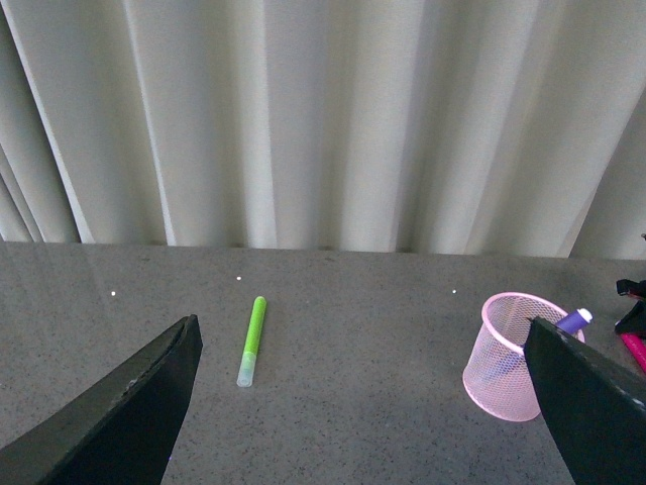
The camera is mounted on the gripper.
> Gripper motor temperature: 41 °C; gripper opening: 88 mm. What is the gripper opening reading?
The gripper opening reads 88 mm.
> How far does the TCP still need to travel forward to reach the level of the cup seen at (514,356)?
approximately 183 millimetres
> how much further does the gripper need to advance to be level with the purple pen seen at (574,321)
approximately 204 millimetres
> For alignment with the cup seen at (514,356), is a left correction of the hand required? True or false?
false
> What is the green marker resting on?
The green marker is resting on the dark grey tabletop.
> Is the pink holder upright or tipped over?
The pink holder is standing upright.
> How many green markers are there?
There is one green marker.
